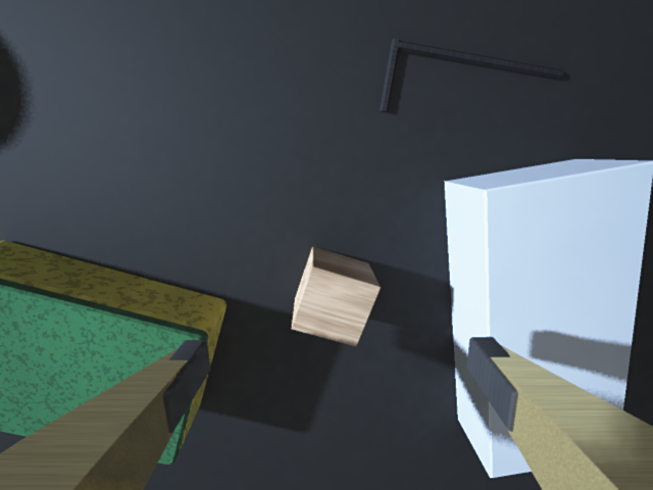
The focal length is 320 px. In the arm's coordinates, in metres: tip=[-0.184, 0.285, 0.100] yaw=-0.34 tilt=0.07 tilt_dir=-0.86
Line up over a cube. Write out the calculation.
Cube: pixel (335, 297)
Going straight down, the gripper lands at: (332, 319)
Offset right in the picture ≈ 0.002 m
Offset up in the picture ≈ 0.010 m
Picture right, in the arm's axes = (cos(yaw), sin(yaw)) = (cos(-0.34), sin(-0.34)) = (0.943, -0.333)
Picture up, in the arm's axes = (-sin(yaw), cos(yaw)) = (0.333, 0.943)
Move = offset right × picture right + offset up × picture up = 0.002 × (0.943, -0.333) + 0.010 × (0.333, 0.943) = (0.005, 0.009) m
Goal = tip + move = (-0.184, 0.285) + (0.005, 0.009) = (-0.179, 0.294) m
Length of the move = √(0.005² + 0.009²) = 0.010 m
Lined up already (within 0.02 m)? 0.010 < 0.02, so yes
